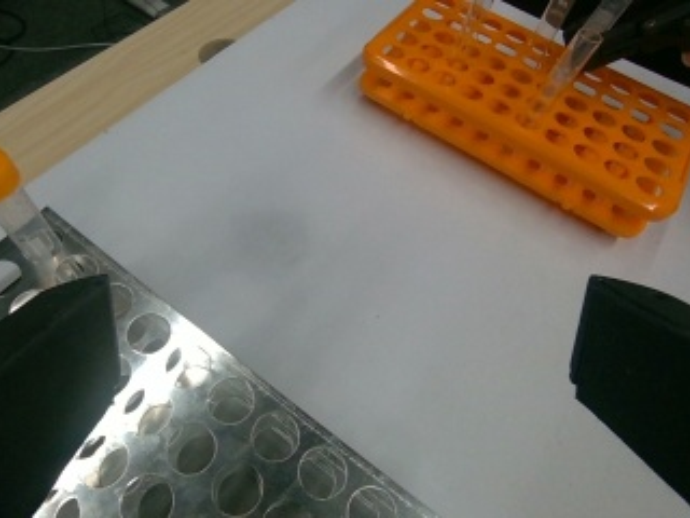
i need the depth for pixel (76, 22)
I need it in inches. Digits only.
53.7
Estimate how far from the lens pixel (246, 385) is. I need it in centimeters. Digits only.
19.4
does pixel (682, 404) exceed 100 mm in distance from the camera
no
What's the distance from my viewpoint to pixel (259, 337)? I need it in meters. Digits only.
0.280
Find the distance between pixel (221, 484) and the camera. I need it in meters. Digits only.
0.173
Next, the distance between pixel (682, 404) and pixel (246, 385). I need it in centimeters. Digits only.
15.4
